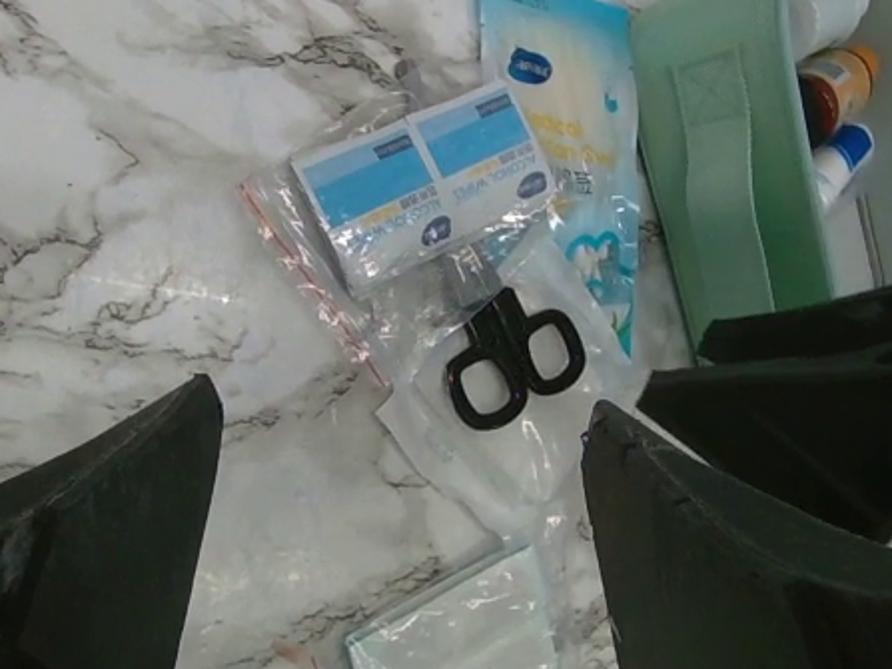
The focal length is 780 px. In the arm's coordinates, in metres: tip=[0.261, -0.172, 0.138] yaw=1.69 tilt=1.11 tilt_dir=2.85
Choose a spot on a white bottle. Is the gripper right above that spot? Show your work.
White bottle: pixel (829, 2)
Where the gripper would land: (159, 406)
Error right in the image ≈ 0.339 m
Error up in the image ≈ 0.215 m
Image right, in the arm's axes = (cos(yaw), sin(yaw)) = (cos(1.69), sin(1.69)) = (-0.119, 0.993)
Image up, in the arm's axes = (-sin(yaw), cos(yaw)) = (-0.993, -0.119)
Move = error right × image right + error up × image up = 0.339 × (-0.119, 0.993) + 0.215 × (-0.993, -0.119) = (-0.254, 0.311) m
Target = tip + move = (0.261, -0.172) + (-0.254, 0.311) = (0.007, 0.139) m
Length of the move = √((-0.254)² + 0.311²) = 0.402 m
Lined up (within 0.02 m)? 0.402 ≥ 0.02, so no
